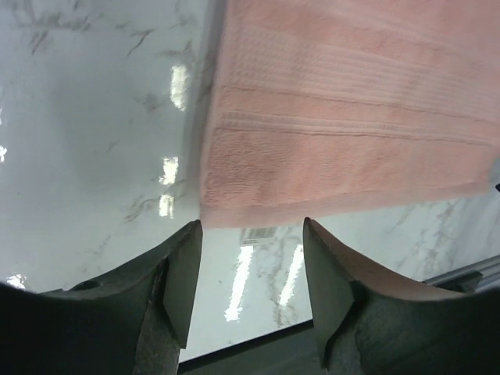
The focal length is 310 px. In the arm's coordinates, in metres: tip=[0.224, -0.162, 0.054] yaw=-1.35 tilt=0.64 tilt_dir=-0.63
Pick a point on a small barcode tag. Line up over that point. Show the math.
Small barcode tag: pixel (254, 236)
Spot straight below the gripper: (213, 187)
Offset right in the image ≈ 0.030 m
Offset up in the image ≈ -0.049 m
Image right, in the arm's axes = (cos(yaw), sin(yaw)) = (cos(-1.35), sin(-1.35)) = (0.219, -0.976)
Image up, in the arm's axes = (-sin(yaw), cos(yaw)) = (0.976, 0.219)
Move = offset right × image right + offset up × image up = 0.030 × (0.219, -0.976) + (-0.049) × (0.976, 0.219) = (-0.041, -0.040) m
Target = tip + move = (0.224, -0.162) + (-0.041, -0.040) = (0.183, -0.202) m
Length of the move = √((-0.041)² + (-0.040)²) = 0.057 m
Lined up already (within 0.02 m)? 0.057 ≥ 0.02, so no
